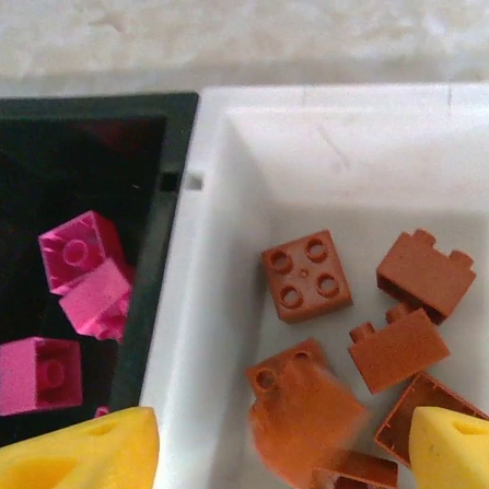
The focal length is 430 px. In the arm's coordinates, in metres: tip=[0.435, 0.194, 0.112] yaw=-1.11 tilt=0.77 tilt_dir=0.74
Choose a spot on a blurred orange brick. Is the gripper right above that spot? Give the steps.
Blurred orange brick: at (298, 420)
Where the gripper would land: (323, 416)
Error right in the image ≈ -0.008 m
Error up in the image ≈ -0.001 m
Image right, in the arm's axes = (cos(yaw), sin(yaw)) = (cos(-1.11), sin(-1.11)) = (0.445, -0.896)
Image up, in the arm's axes = (-sin(yaw), cos(yaw)) = (0.896, 0.445)
Move = error right × image right + error up × image up = -0.008 × (0.445, -0.896) + (-0.001) × (0.896, 0.445) = (-0.004, 0.007) m
Goal = tip + move = (0.435, 0.194) + (-0.004, 0.007) = (0.431, 0.201) m
Length of the move = √((-0.004)² + 0.007²) = 0.008 m
Lined up (within 0.02 m)? 0.008 < 0.02, so yes
